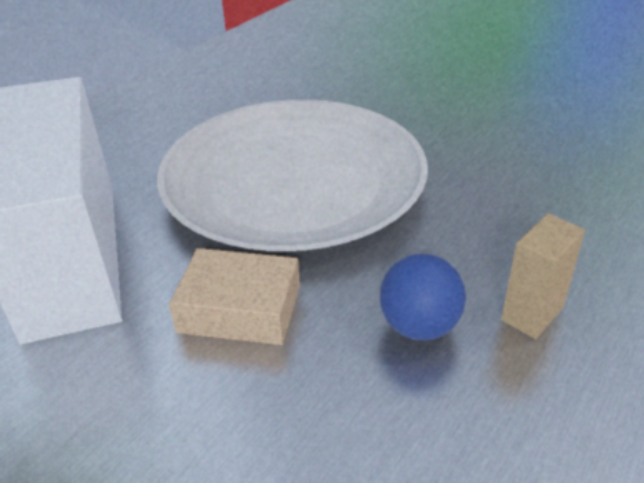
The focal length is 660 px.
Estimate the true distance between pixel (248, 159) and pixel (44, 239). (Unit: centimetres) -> 17.8 centimeters
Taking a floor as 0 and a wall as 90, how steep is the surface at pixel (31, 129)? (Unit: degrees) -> 0°
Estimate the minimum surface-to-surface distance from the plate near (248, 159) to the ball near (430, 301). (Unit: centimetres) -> 4.0 centimeters
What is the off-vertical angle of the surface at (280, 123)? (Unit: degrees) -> 70°
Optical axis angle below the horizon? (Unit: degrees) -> 40°
